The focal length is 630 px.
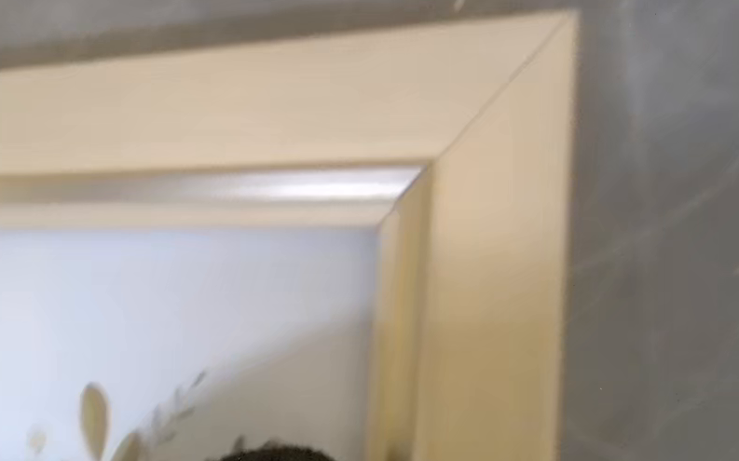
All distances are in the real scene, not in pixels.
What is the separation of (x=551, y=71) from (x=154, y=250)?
0.069 metres

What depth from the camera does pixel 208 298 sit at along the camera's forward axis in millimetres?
111

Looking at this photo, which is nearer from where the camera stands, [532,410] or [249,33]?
[532,410]

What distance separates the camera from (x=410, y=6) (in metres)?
0.122

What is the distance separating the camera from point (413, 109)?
0.103 metres

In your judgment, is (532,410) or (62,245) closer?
(532,410)

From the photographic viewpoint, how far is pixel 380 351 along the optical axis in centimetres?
10.4

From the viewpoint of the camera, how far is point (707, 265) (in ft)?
0.359

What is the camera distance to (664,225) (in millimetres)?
111

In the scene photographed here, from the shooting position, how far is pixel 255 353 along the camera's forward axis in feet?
0.356

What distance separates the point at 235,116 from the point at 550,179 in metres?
0.048

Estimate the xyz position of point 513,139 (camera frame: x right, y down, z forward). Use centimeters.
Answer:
(1.9, -1.1, 10.1)

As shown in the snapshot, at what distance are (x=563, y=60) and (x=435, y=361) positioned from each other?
43 millimetres

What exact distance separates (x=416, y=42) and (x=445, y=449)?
57mm

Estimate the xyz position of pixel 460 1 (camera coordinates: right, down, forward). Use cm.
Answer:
(1.4, -3.5, 12.2)

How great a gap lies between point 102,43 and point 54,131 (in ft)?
0.087

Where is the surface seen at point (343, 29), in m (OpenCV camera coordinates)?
(-0.006, -0.033, 0.123)

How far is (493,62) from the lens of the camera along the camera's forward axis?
104 millimetres

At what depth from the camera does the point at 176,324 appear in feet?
0.363
